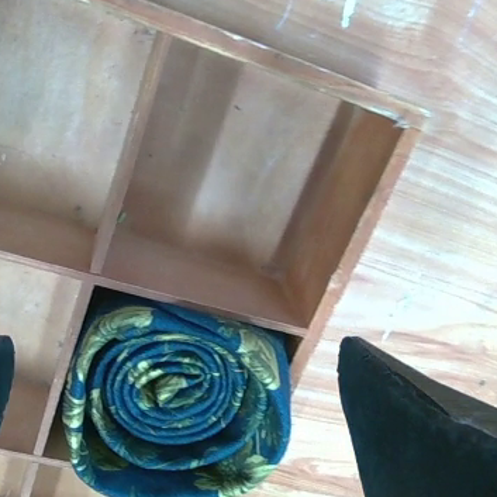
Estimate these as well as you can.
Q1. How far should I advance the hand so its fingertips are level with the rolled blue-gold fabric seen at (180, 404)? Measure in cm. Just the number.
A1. 2.4

